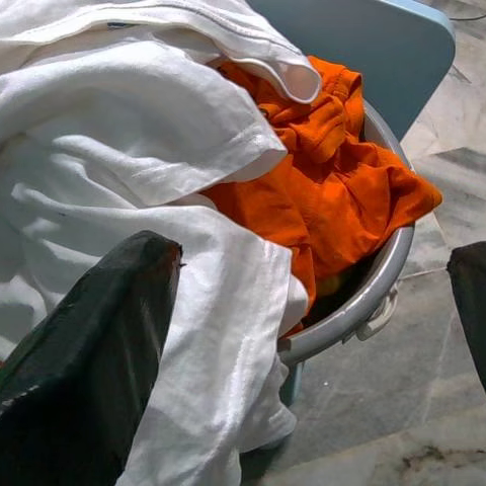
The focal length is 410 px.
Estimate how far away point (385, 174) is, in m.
0.31
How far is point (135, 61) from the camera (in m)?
0.19
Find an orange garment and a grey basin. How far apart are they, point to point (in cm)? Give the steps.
Orange garment: pixel (332, 187), depth ≈ 32.5 cm
Grey basin: pixel (379, 274), depth ≈ 28.1 cm
Offset in the image plane ≈ 7.1 cm
Depth offset = 32.5 - 28.1 = 4.4 cm
Total distance = √(offset in the image plane² + depth offset²) = √(7.1² + 4.4²) = 8.4 cm
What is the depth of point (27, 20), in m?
0.21
